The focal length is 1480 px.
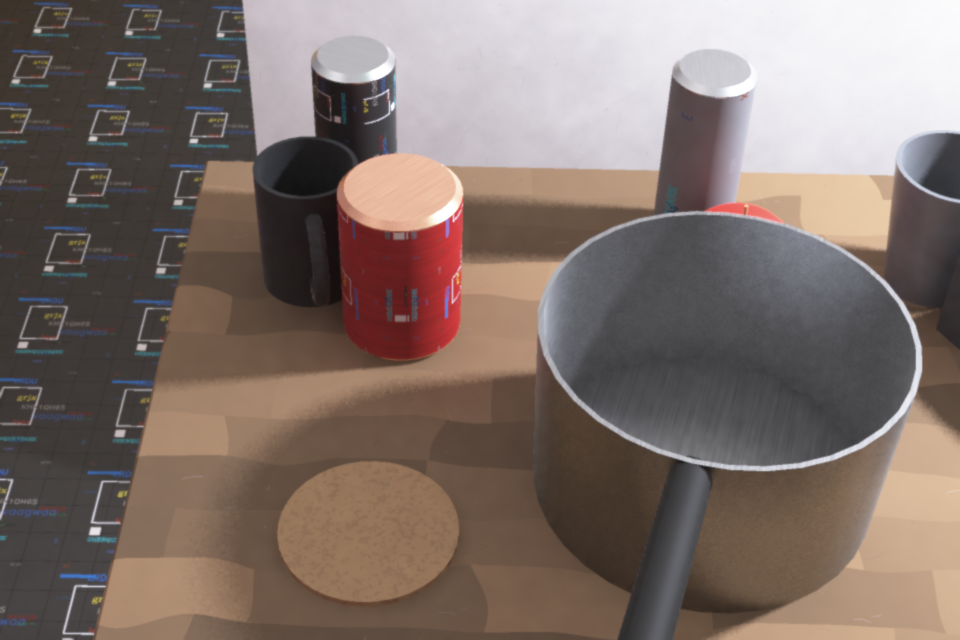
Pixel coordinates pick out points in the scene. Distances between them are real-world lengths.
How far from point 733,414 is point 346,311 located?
244mm

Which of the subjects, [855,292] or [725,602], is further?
[855,292]

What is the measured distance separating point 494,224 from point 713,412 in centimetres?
22.3

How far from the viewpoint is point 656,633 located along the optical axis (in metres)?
0.604

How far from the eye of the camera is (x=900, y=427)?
742 mm

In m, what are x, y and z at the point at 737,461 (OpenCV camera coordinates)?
(0.149, 0.082, 0.854)

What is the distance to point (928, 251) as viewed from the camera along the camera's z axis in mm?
931

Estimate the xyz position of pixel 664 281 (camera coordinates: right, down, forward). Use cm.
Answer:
(10.9, -2.3, 87.5)

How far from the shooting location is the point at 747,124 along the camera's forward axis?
36.96 inches

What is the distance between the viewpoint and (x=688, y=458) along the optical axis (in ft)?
2.311

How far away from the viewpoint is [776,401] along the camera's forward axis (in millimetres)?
891

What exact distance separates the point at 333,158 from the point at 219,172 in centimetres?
14.5

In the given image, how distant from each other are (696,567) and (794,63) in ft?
2.308

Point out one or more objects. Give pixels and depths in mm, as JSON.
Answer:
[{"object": "can", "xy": [705, 131], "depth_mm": 927}]

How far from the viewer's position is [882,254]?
100.5 centimetres

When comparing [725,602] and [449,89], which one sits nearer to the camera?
[725,602]

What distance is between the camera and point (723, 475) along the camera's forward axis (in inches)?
27.69

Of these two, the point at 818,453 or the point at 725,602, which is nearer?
the point at 725,602
